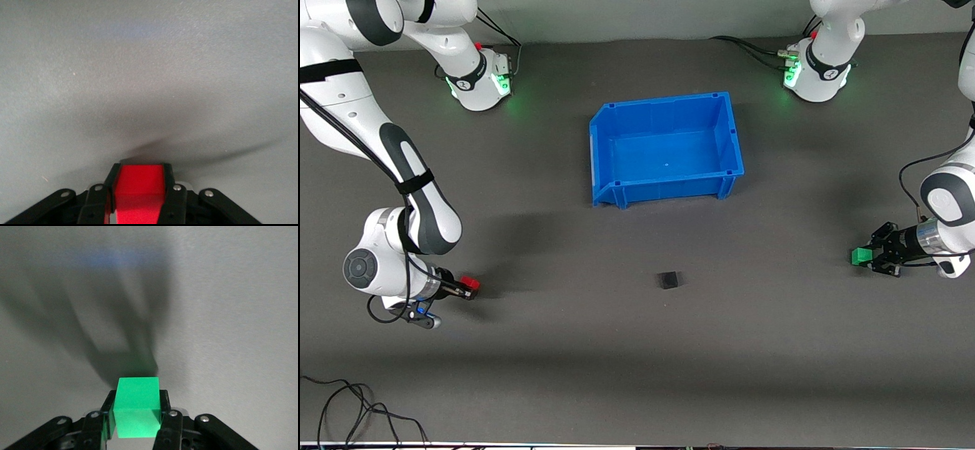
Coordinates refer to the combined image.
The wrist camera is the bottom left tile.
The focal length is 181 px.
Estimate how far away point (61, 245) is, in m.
0.11
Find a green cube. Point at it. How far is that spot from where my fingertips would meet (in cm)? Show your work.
Where the fingertips would meet: pixel (139, 408), depth ≈ 16.4 cm
Green cube: pixel (137, 405), depth ≈ 13.5 cm
Ahead = object depth − fingertip depth = 13.5 − 16.4 = -2.9 cm
Right of the fingertips ≈ 0.0 cm
Down from the fingertips ≈ -1.3 cm
Total distance = √(ahead² + right² + down²) = √((-2.9)² + 0.0² + (-1.3)²) = 3.2 cm
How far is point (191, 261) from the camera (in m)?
0.12
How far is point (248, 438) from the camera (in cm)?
21.9
